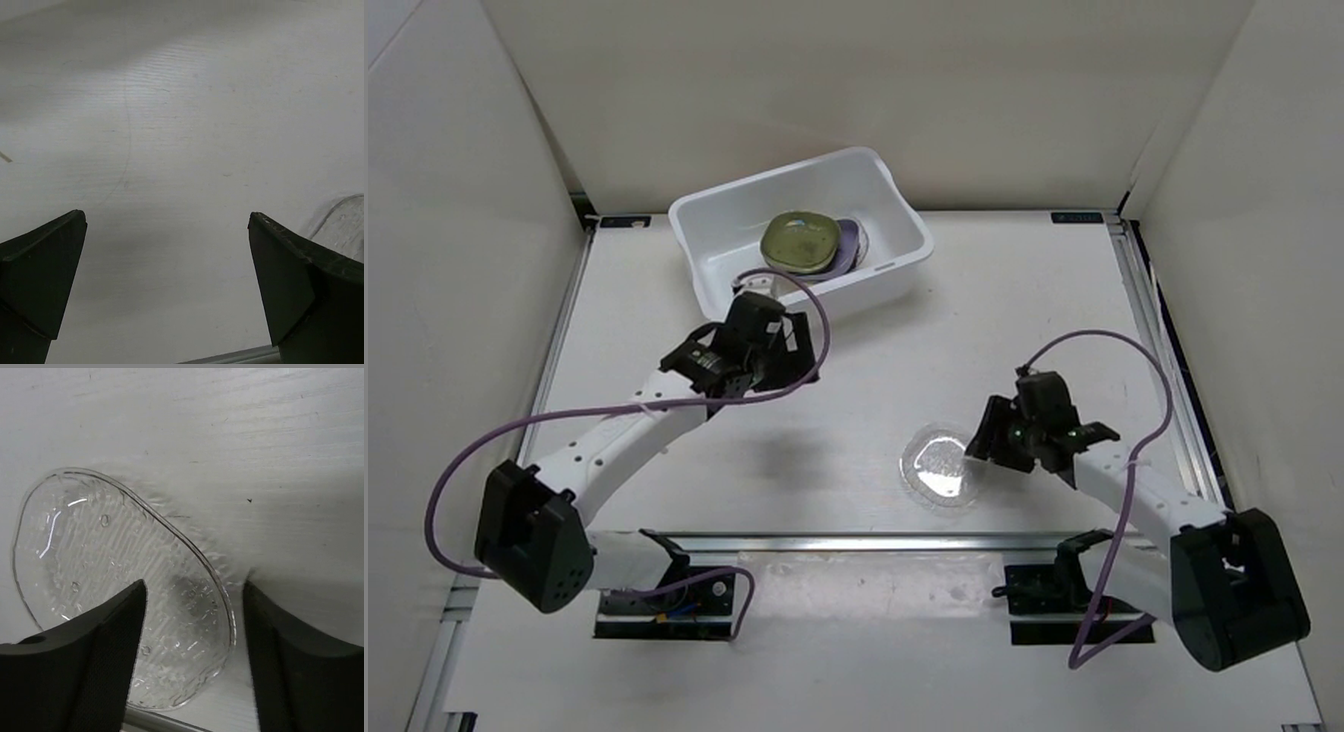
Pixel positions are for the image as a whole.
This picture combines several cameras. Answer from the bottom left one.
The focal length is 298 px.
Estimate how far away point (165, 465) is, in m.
0.139
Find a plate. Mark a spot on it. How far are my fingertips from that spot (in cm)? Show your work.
Where the fingertips would meet: at (193, 587), depth ≈ 14.9 cm
Plate: at (107, 579), depth ≈ 18.2 cm
Ahead = object depth − fingertip depth = 18.2 − 14.9 = 3.3 cm
Right of the fingertips ≈ -5.4 cm
Down from the fingertips ≈ -0.1 cm
Straight-line distance = √(ahead² + right² + down²) = √(3.3² + (-5.4)² + (-0.1)²) = 6.3 cm
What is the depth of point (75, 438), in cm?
15.5
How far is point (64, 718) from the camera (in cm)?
7.0
